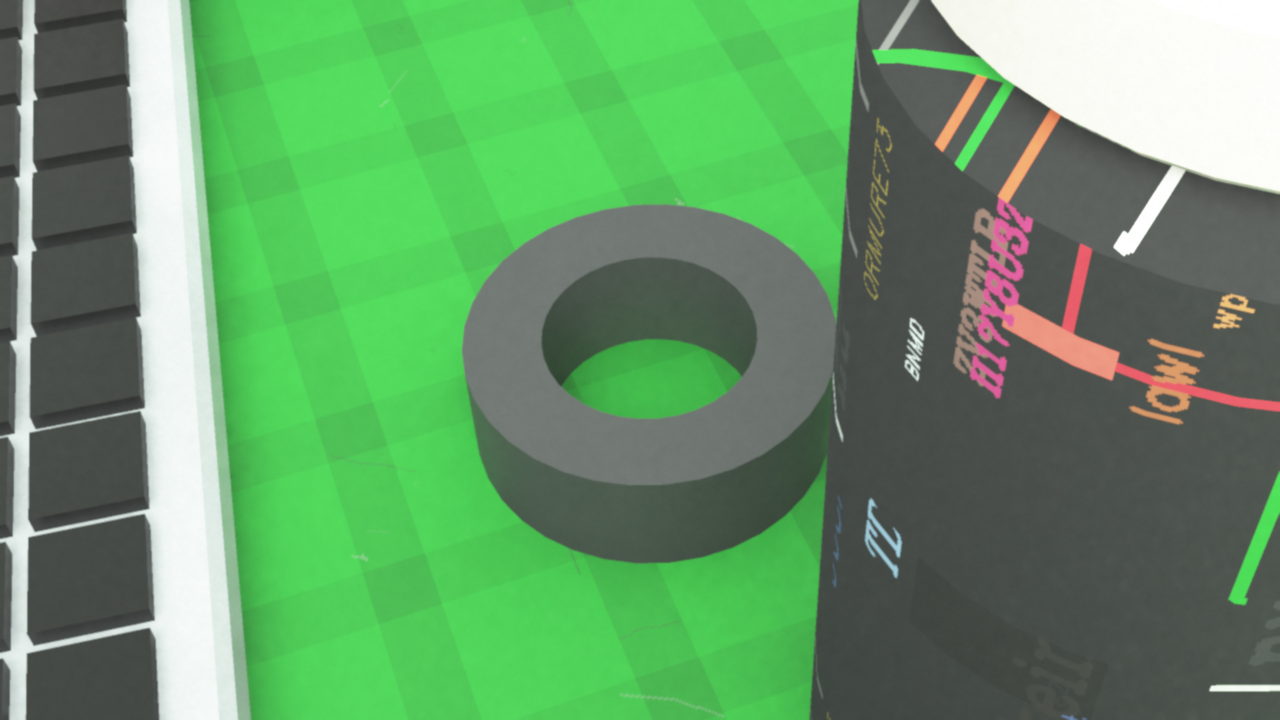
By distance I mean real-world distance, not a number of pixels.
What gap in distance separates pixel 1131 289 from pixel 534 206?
196 mm

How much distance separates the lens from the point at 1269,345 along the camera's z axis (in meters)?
0.111

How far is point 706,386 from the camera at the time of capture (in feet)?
0.890

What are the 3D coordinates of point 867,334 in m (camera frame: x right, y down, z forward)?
(0.019, -0.002, 0.143)

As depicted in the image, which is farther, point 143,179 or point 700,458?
point 143,179

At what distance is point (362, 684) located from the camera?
0.238 m

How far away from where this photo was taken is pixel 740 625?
242 millimetres

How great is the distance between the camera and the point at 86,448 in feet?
0.806

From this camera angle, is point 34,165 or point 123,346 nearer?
point 123,346

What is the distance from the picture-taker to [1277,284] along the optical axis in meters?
0.108

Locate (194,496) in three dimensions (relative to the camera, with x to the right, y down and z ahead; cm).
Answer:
(-6.3, 1.9, 24.3)

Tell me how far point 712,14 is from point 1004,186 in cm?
22.5

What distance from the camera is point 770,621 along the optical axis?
24.2 cm

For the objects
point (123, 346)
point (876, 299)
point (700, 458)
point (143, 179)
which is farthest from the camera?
point (143, 179)

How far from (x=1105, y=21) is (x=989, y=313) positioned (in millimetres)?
27

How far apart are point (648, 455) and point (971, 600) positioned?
9.5cm

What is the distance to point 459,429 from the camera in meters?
0.268

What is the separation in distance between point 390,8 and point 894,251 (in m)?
0.227

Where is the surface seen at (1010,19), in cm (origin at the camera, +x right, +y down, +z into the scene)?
(2.4, -2.2, 10.9)

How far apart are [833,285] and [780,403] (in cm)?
4.6

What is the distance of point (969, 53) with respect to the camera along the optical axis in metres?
0.119

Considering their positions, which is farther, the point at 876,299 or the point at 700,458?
the point at 700,458

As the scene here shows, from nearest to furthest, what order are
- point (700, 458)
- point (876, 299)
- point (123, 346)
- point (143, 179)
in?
point (876, 299)
point (700, 458)
point (123, 346)
point (143, 179)
